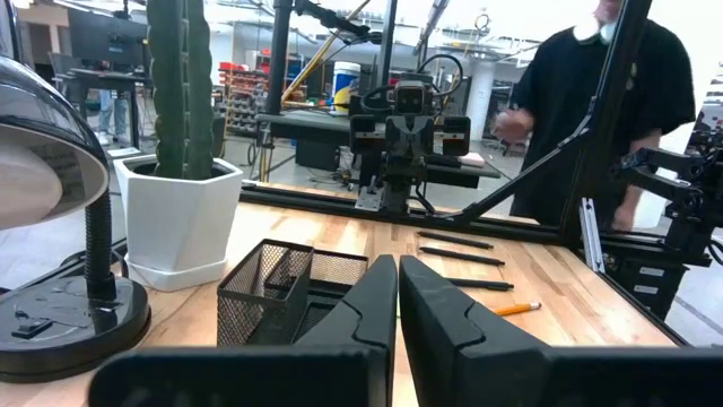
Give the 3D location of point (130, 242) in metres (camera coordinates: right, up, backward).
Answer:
(-0.269, -0.040, -0.418)

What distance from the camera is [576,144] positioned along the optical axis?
648 mm

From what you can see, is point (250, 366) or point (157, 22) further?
point (157, 22)

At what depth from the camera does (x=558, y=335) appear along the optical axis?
0.410 metres

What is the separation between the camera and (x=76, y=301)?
0.329 metres

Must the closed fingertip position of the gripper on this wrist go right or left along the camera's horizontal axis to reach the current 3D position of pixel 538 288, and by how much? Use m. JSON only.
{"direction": "right", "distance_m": 0.234}

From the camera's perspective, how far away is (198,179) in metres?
0.432

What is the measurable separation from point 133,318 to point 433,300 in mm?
339

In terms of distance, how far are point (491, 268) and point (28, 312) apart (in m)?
0.538

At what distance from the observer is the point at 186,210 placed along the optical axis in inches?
16.40

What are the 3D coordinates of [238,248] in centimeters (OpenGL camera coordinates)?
(-17.9, -5.8, -52.2)

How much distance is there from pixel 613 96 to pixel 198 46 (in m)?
0.621

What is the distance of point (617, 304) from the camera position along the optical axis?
49.5 cm

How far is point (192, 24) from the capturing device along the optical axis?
38.3cm

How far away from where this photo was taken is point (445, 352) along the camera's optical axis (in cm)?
6.4

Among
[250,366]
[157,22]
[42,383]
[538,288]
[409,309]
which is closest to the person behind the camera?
[250,366]

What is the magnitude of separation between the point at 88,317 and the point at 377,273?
13.33 inches

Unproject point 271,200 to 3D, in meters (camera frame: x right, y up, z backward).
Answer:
(-0.182, 0.014, -0.716)

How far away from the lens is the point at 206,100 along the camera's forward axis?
1.384ft

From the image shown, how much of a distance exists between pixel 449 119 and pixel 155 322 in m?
0.477

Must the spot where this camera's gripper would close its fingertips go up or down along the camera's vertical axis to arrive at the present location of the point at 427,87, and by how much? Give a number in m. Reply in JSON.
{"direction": "up", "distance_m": 0.196}

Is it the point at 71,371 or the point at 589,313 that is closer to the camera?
the point at 71,371

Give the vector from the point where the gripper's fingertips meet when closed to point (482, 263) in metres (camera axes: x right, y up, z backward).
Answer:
(0.175, -0.069, -0.463)

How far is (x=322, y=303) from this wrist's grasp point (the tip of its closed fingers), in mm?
303

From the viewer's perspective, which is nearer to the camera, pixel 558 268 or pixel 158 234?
pixel 158 234

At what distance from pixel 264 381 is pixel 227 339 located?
0.281m

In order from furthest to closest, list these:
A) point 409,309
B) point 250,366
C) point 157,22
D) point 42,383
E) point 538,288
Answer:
1. point 538,288
2. point 157,22
3. point 42,383
4. point 409,309
5. point 250,366
